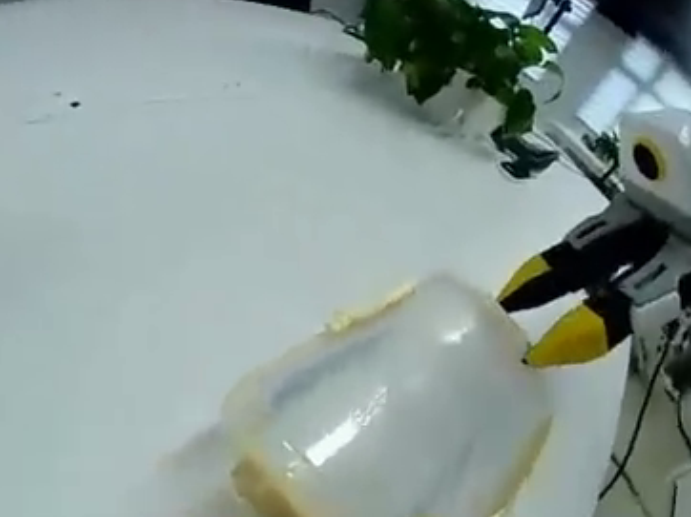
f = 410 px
(1) What is the distance between the camera and the white table located at <35, 294> (metres)? Roughly is fine.
Solution: 0.18 m.
(2) Need depth of pixel <426, 147> from the camera. [metres] Roughly is fine.
Solution: 0.60 m.
(3) Depth of pixel <594, 84> minus depth of the potted green plant located at <457, 41> (metres)? Roughly is fine.
Solution: 3.64 m.
(4) I'd like the distance from the camera to pixel <159, 441>. [metres] Roughly is fine.
Solution: 0.16 m.
(5) Please report the distance between the lens and pixel <54, 334>. [metres] Roughly is fine.
Solution: 0.17 m.
(6) Guess how far pixel <300, 67> is from the lens. [metres] Roughly is fine.
Solution: 0.62 m.
(7) What's the distance between the white table located at <35, 294> and pixel <594, 84> (metres)? Roughly is fine.
Solution: 5.75 m.
(8) How distant is pixel <54, 334> from the potted green plant located at <457, 41> (metres)? Roughly is fine.
Solution: 0.63 m.
